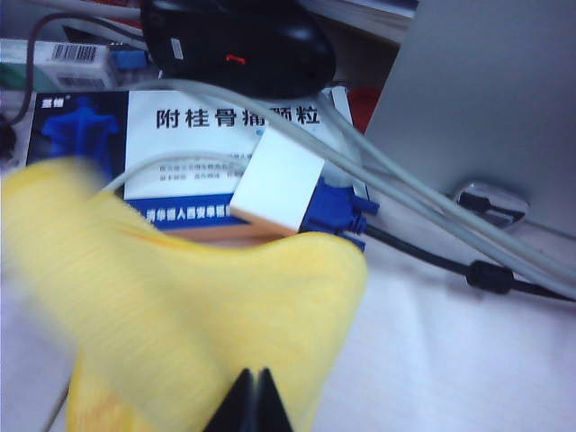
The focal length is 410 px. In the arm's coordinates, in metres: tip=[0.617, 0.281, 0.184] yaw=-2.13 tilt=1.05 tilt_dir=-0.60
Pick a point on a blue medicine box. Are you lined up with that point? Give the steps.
Blue medicine box: at (216, 144)
Where the gripper would land if lowered vertically: (254, 407)
Error right in the picture: about -0.033 m
Error up in the picture: about 0.137 m
Picture right, in the arm's axes = (cos(yaw), sin(yaw)) = (cos(-2.13), sin(-2.13)) = (-0.531, -0.848)
Picture up, in the arm's axes = (-sin(yaw), cos(yaw)) = (0.848, -0.531)
Move = error right * picture right + error up * picture up = -0.033 * (-0.531, -0.848) + 0.137 * (0.848, -0.531) = (0.134, -0.045) m
Goal = tip + move = (0.617, 0.281) + (0.134, -0.045) = (0.751, 0.236) m
Distance to move = sqrt(0.134^2 + (-0.045)^2) = 0.141 m
Lined up (within 0.02 m)? 0.141 >= 0.02, so no
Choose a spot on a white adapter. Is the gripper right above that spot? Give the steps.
White adapter: at (274, 181)
Where the gripper would land if lowered vertically: (254, 407)
Error right in the picture: about 0.003 m
Error up in the picture: about 0.108 m
Picture right, in the arm's axes = (cos(yaw), sin(yaw)) = (cos(-2.13), sin(-2.13)) = (-0.531, -0.848)
Picture up, in the arm's axes = (-sin(yaw), cos(yaw)) = (0.848, -0.531)
Move = error right * picture right + error up * picture up = 0.003 * (-0.531, -0.848) + 0.108 * (0.848, -0.531) = (0.090, -0.060) m
Goal = tip + move = (0.617, 0.281) + (0.090, -0.060) = (0.707, 0.221) m
Distance to move = sqrt(0.090^2 + (-0.060)^2) = 0.108 m
Lined up (within 0.02 m)? 0.108 >= 0.02, so no
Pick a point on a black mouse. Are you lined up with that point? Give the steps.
Black mouse: at (234, 45)
Where the gripper would land if lowered vertically: (254, 407)
Error right in the picture: about -0.025 m
Error up in the picture: about 0.179 m
Picture right, in the arm's axes = (cos(yaw), sin(yaw)) = (cos(-2.13), sin(-2.13)) = (-0.531, -0.848)
Picture up, in the arm's axes = (-sin(yaw), cos(yaw)) = (0.848, -0.531)
Move = error right * picture right + error up * picture up = -0.025 * (-0.531, -0.848) + 0.179 * (0.848, -0.531) = (0.165, -0.074) m
Goal = tip + move = (0.617, 0.281) + (0.165, -0.074) = (0.782, 0.207) m
Distance to move = sqrt(0.165^2 + (-0.074)^2) = 0.181 m
Lined up (within 0.02 m)? 0.181 >= 0.02, so no
